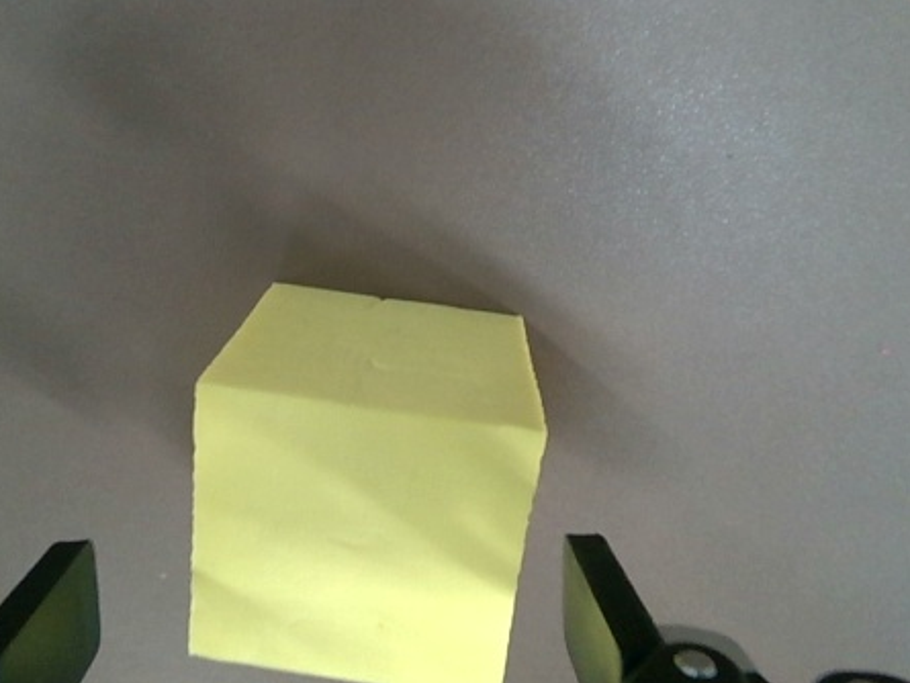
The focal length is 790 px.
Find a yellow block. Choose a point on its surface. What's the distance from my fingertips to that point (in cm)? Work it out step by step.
Where the fingertips would meet: pixel (331, 551), depth ≈ 16.4 cm
Yellow block: pixel (371, 432), depth ≈ 13.7 cm
Forward = object depth - fingertip depth = 13.7 - 16.4 = -2.7 cm
Right of the fingertips ≈ 0.9 cm
Down from the fingertips ≈ -3.0 cm
Total distance = √(forward² + right² + down²) = √((-2.7)² + 0.9² + (-3.0)²) = 4.1 cm
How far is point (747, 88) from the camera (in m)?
0.171
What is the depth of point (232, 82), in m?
0.181
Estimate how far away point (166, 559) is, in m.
0.218
